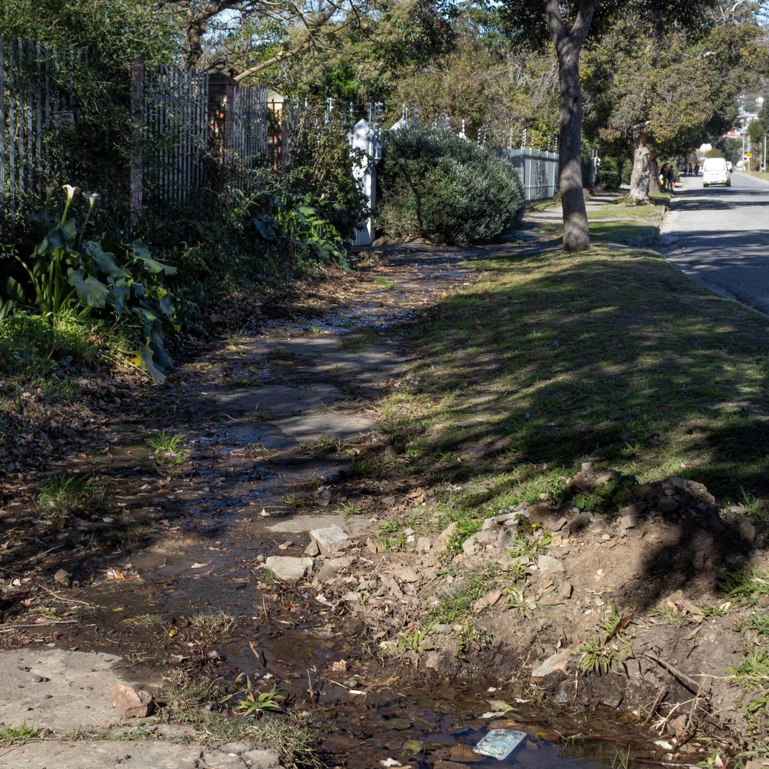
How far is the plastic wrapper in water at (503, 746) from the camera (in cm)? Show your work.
Edges: (474, 752), (526, 733)
True size: about 18.9 cm
Size in the image = sqrt((526 - 474)^2 + (752 - 733)^2) = 55 px
Focal length: about 1090 px
Distance = focal length * true size / size in the image = 1090 * 18.9 / 55 = 374.6 cm
